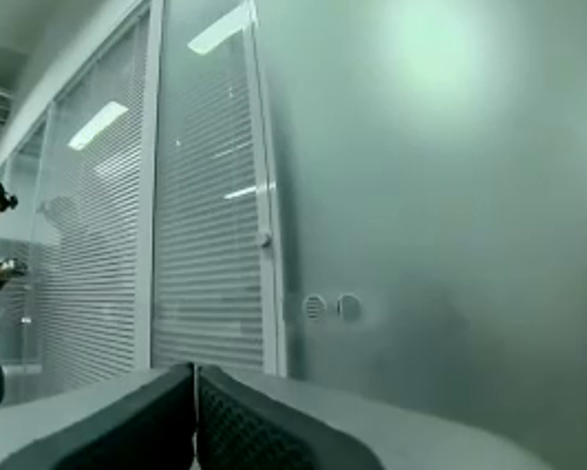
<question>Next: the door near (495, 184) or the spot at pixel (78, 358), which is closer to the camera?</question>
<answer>door near (495, 184)</answer>
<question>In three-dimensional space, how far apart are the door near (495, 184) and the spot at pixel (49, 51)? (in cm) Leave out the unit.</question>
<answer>306.3</answer>
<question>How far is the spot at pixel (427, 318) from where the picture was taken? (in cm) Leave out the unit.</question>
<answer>53.0</answer>
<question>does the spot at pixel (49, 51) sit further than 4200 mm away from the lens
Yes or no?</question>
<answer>no</answer>
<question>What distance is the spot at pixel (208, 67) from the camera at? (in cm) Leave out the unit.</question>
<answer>85.7</answer>
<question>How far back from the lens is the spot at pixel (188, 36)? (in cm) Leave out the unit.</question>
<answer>93.0</answer>
